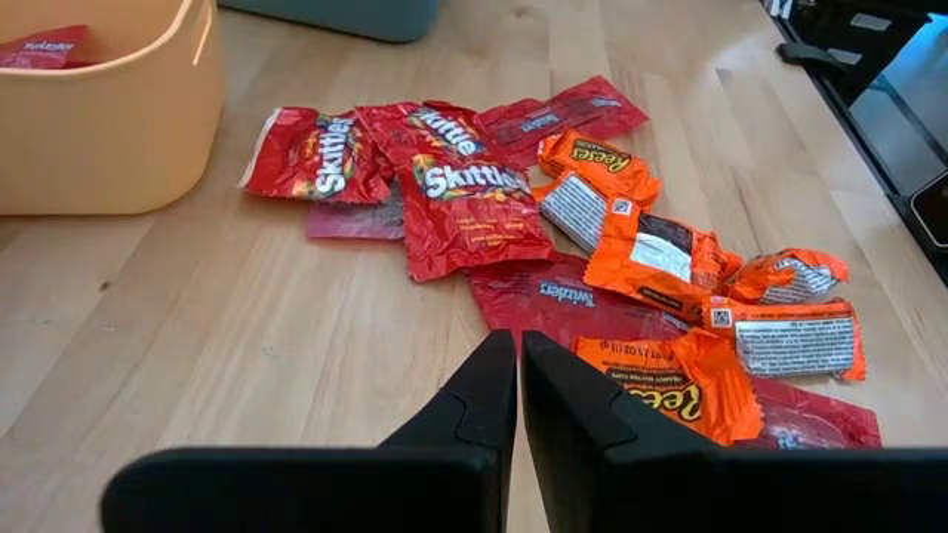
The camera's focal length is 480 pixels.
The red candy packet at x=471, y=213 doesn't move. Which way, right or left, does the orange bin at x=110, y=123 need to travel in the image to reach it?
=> right
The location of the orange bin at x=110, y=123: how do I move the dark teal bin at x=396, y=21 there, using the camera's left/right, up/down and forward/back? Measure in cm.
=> left 7.6; down 11.8; back 15.5
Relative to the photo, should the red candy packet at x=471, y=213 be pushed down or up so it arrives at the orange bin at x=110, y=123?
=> up
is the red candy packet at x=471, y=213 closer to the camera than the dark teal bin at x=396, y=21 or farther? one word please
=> closer
